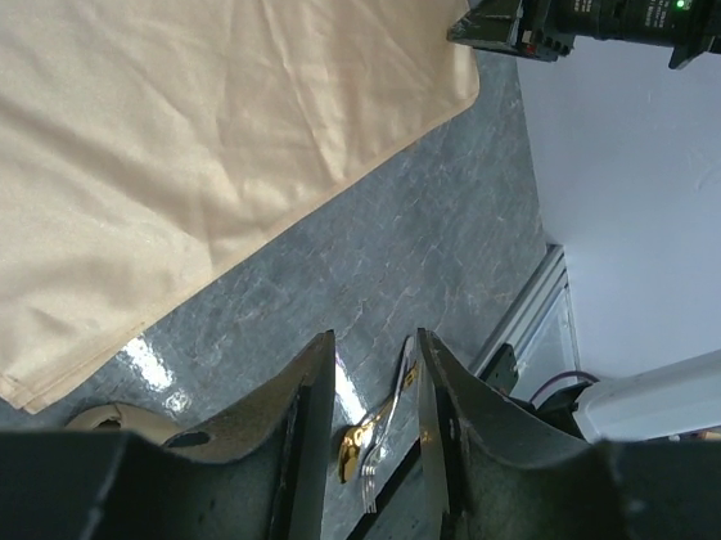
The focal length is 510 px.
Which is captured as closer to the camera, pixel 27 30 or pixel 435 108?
pixel 27 30

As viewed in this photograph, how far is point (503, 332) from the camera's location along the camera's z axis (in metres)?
0.65

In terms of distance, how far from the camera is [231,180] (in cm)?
33.3

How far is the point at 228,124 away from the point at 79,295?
0.447ft

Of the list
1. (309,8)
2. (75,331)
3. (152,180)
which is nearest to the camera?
(75,331)

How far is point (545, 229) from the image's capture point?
2.506ft

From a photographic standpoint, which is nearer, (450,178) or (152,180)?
(152,180)

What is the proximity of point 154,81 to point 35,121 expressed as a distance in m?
0.07

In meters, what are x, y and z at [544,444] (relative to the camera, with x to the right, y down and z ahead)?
(0.026, 0.024, 0.069)

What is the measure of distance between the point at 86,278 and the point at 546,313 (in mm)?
643

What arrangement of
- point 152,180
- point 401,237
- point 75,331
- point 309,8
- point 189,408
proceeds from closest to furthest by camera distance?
point 75,331, point 152,180, point 189,408, point 309,8, point 401,237

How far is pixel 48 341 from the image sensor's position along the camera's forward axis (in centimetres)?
26.5

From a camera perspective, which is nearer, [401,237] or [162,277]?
[162,277]

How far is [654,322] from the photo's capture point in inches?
29.25

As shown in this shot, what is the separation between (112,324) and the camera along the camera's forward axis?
28.8 centimetres

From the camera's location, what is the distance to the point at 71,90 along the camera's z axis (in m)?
0.26

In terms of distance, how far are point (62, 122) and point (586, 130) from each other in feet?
1.93

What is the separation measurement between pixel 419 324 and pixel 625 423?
0.22 meters

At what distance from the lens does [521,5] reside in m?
0.41

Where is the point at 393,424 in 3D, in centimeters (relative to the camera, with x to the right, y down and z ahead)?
(3.4, 15.5, 50.0)

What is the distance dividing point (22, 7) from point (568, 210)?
663 mm

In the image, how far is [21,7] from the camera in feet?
0.79

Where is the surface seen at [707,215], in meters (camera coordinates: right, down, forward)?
(0.431, -0.068, 0.603)
